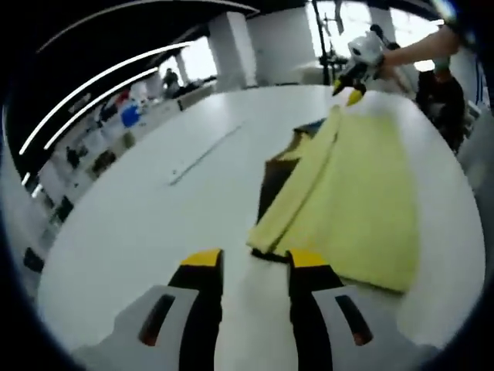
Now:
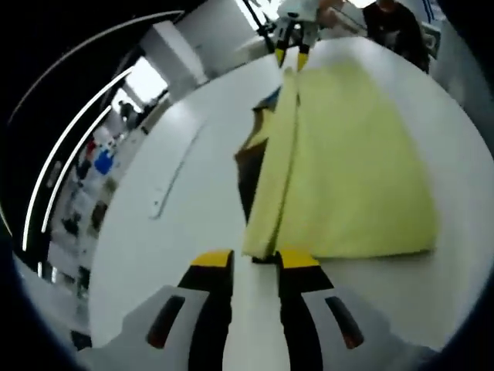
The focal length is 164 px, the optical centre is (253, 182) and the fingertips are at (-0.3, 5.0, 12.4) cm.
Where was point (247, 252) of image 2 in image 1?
[252, 244]
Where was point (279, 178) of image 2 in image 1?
[298, 193]
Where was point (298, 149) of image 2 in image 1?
[323, 176]
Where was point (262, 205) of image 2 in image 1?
[278, 211]
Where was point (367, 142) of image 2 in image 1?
[382, 192]
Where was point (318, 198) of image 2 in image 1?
[327, 221]
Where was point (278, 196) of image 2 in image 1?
[294, 209]
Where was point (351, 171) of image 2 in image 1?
[361, 210]
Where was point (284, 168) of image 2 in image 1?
[306, 186]
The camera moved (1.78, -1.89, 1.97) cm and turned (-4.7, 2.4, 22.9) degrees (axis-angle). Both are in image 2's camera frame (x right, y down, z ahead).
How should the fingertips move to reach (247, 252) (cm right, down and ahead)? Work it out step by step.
Match in image 1: (252, 244)
Lens distortion: too large to triangulate
Depth by eye: about 13.9 cm
Right of the camera: about -0.5 cm
Down from the camera: about 6.4 cm
Offset = (right, down, depth) - fingertips = (-0.5, 6.4, 13.9) - (-0.3, 5.0, 12.4) = (-0.2, 1.4, 1.5) cm
Between the fingers? maybe
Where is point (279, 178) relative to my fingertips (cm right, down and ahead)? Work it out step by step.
Match in image 1: (298, 193)
Lens distortion: small
Corrected for the turn = (298, 193) rotated by (4.7, -2.4, -22.9) degrees = (289, 163)
Parallax in y = 163 - 178 = -15 px
Pixels from centre = 163 - 182 = -19 px
Depth = (focal length * move down - pixels from centre * move ahead) / parallax = (164 * (-1.89) - (-19) * 1.97) / (-15) = (-309.96 - (-37.43)) / (-15) = -272.53 / (-15) = 18.2 cm
Right of the camera = (x - centre x) * depth / focal length = (279 - 253) * 18.2 / 164 = 2.9 cm
Down from the camera = (y - centre y) * depth / focal length = (178 - 182) * 18.2 / 164 = -0.4 cm
Offset = (right, down, depth) - fingertips = (2.9, -0.4, 18.2) - (-0.3, 5.0, 12.4) = (3.2, -5.4, 5.8) cm
Between the fingers? no
